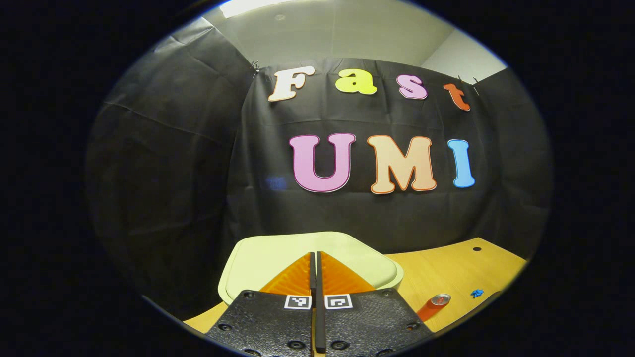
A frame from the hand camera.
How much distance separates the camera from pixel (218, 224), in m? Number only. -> 0.596
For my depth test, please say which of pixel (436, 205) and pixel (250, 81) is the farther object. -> pixel (250, 81)
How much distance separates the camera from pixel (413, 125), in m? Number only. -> 0.617
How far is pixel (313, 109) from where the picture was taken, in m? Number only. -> 0.681
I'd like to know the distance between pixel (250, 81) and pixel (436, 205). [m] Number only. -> 1.310
